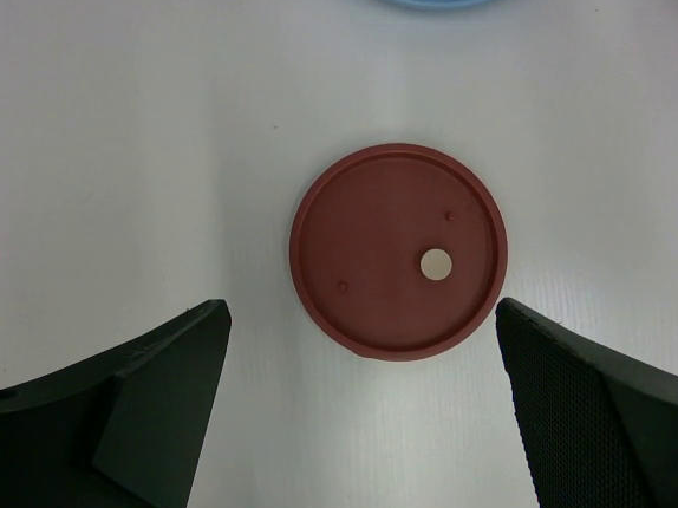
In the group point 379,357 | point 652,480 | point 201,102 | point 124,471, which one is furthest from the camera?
point 201,102

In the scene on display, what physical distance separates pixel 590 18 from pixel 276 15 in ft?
0.735

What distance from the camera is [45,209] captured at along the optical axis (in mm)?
325

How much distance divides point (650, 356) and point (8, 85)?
487mm

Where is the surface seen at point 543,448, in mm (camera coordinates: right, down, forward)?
(49, 47, 109)

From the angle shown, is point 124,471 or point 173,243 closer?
point 124,471

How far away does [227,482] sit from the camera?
0.313m

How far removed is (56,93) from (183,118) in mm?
92

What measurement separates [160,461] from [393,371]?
22.7 cm

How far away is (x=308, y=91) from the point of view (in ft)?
1.061

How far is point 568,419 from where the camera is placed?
9.5cm

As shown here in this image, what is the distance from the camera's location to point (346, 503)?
0.311 meters

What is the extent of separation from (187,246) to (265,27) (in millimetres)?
164

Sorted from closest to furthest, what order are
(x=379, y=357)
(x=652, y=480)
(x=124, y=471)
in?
(x=652, y=480) → (x=124, y=471) → (x=379, y=357)

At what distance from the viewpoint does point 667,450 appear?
6.3cm

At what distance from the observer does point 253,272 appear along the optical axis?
1.047ft

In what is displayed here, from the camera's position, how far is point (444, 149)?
319mm

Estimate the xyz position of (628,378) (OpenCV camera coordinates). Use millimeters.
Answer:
(52, 23, 81)

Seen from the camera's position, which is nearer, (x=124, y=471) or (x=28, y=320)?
(x=124, y=471)

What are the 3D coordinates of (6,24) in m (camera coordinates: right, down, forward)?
(-0.235, -0.163, 0.331)

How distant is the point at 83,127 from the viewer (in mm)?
326

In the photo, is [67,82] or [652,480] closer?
[652,480]

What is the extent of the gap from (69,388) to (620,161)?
350 millimetres
